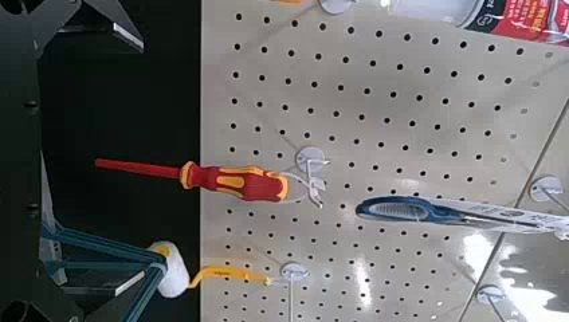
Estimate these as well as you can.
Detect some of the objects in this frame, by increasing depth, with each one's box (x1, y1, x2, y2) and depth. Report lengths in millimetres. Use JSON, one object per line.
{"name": "blue handled tool", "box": [356, 196, 463, 224], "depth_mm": 259}
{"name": "red and yellow screwdriver", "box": [95, 158, 289, 203], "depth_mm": 271}
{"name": "metal pegboard hook", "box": [529, 176, 569, 213], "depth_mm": 345}
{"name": "metal pegboard hook", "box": [280, 146, 331, 208], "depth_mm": 346}
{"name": "yellow hook tool", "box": [188, 266, 272, 288], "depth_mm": 395}
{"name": "metal pegboard hook", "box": [280, 262, 310, 322], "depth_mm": 412}
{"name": "metal pegboard hook", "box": [476, 286, 506, 322], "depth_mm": 412}

